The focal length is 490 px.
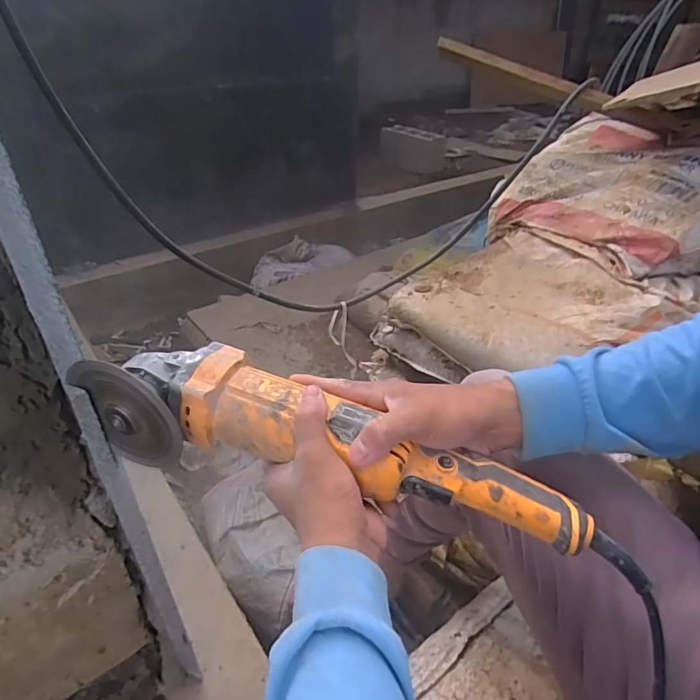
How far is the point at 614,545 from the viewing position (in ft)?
1.081

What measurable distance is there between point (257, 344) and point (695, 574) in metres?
1.200

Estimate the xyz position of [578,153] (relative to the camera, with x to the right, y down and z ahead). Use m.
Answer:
(0.446, -0.383, 0.947)

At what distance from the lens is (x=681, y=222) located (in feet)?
2.331

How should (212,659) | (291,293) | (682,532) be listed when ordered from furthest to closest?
(291,293)
(212,659)
(682,532)

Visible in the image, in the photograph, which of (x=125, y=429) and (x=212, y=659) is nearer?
(x=125, y=429)

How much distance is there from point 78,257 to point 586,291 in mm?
1661

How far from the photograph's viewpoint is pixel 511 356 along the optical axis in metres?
0.621

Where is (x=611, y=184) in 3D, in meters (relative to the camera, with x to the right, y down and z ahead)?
(0.446, -0.282, 0.829)

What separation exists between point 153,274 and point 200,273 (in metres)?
0.173

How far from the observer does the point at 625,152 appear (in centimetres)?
88.4

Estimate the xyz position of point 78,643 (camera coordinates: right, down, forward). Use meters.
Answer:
(-0.308, 0.333, 0.553)

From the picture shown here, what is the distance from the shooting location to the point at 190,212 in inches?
82.99

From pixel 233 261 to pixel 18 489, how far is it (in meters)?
1.644

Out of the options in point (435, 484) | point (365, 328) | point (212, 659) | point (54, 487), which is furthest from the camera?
point (365, 328)

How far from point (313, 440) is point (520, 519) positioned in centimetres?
15.5

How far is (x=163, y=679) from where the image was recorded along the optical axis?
681 millimetres

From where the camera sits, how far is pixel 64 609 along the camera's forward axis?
510mm

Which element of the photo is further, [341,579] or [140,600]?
[140,600]

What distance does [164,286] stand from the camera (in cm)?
186.9

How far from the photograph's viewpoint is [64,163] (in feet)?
4.808

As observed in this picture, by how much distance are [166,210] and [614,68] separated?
1655 millimetres

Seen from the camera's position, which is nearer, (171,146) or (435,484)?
(435,484)
